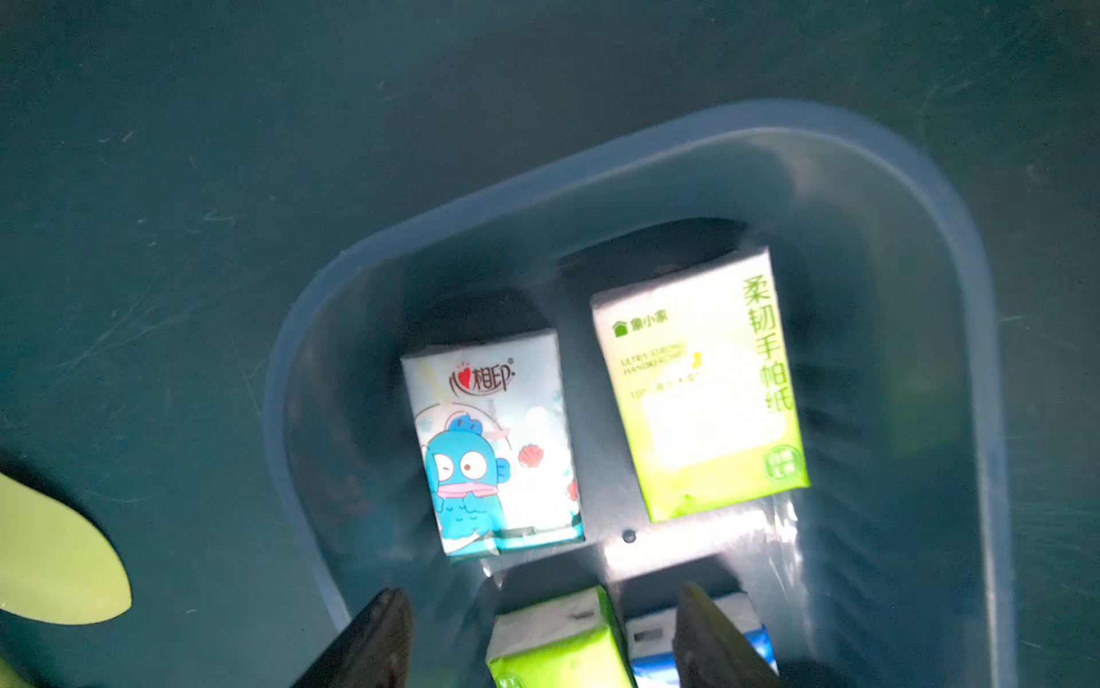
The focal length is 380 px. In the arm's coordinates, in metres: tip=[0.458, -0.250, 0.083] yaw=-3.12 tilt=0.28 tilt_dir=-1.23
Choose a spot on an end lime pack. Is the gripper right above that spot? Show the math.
End lime pack: at (689, 331)
Spot straight below the gripper: (553, 496)
Offset right in the picture ≈ 0.042 m
Offset up in the picture ≈ 0.055 m
Picture right, in the arm's axes = (cos(yaw), sin(yaw)) = (cos(-3.12), sin(-3.12)) = (-1.000, -0.022)
Picture up, in the arm's axes = (-sin(yaw), cos(yaw)) = (0.022, -1.000)
Move = offset right × picture right + offset up × picture up = 0.042 × (-1.000, -0.022) + 0.055 × (0.022, -1.000) = (-0.041, -0.056) m
Goal = tip + move = (0.458, -0.250) + (-0.041, -0.056) = (0.417, -0.306) m
Distance to move = √((-0.041)² + (-0.056)²) = 0.069 m
Lined up (within 0.02 m)? 0.069 ≥ 0.02, so no
